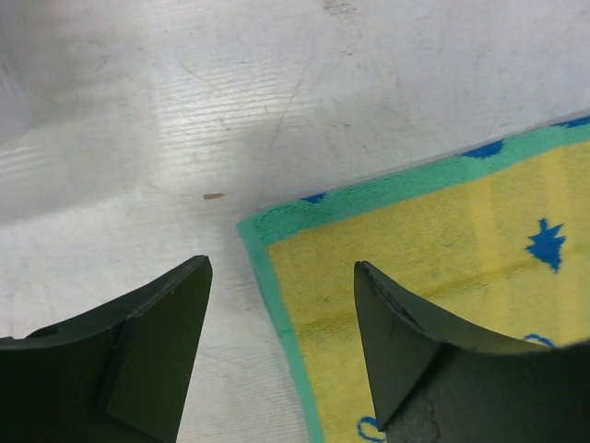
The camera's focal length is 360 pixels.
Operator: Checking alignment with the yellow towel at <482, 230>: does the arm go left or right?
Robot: Right
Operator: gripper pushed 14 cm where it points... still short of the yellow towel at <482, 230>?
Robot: No
